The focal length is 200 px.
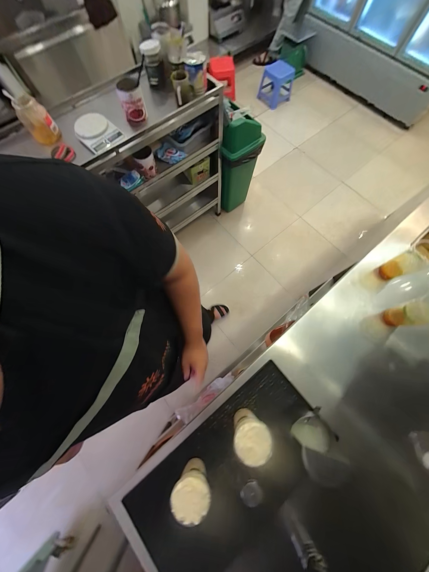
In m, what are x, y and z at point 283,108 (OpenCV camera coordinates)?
(0.714, -1.847, 2.047)

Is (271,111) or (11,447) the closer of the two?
(11,447)

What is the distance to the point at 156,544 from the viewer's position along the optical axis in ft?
1.712

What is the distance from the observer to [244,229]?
1739 mm

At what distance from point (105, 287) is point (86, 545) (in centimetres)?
175.3

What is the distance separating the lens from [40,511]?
110.9 centimetres

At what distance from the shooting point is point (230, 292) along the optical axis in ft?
5.272

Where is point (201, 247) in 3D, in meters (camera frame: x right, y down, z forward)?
(-0.116, -0.328, 1.692)

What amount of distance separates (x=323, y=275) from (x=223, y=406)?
1.294 metres

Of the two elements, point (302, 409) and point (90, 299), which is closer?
point (90, 299)

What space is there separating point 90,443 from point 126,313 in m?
1.626

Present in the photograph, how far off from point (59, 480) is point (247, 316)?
1537 millimetres

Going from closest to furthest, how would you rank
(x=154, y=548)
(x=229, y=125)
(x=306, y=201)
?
(x=154, y=548) → (x=229, y=125) → (x=306, y=201)

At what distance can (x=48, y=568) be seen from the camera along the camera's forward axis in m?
0.997

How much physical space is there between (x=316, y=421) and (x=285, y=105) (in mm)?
2805

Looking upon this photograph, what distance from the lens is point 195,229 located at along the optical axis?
5.560 feet

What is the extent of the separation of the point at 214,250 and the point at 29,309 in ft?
5.127

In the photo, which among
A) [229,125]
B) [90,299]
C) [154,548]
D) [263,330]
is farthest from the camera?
[263,330]

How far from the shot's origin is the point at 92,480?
1181mm

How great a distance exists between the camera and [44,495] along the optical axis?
1144 millimetres

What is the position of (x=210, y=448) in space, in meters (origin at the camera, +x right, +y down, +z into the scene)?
(-0.014, 0.495, 0.600)

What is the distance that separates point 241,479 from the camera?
555mm
